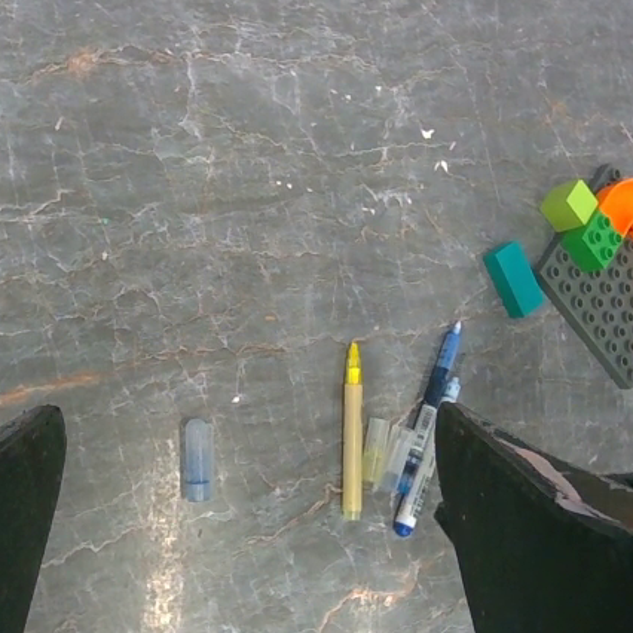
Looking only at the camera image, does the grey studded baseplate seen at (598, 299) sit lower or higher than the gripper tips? higher
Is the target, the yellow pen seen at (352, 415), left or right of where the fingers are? right
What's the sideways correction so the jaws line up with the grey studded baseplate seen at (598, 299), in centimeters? right 26.0
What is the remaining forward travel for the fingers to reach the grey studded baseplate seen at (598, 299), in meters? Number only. 0.242
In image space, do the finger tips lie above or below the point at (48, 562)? above
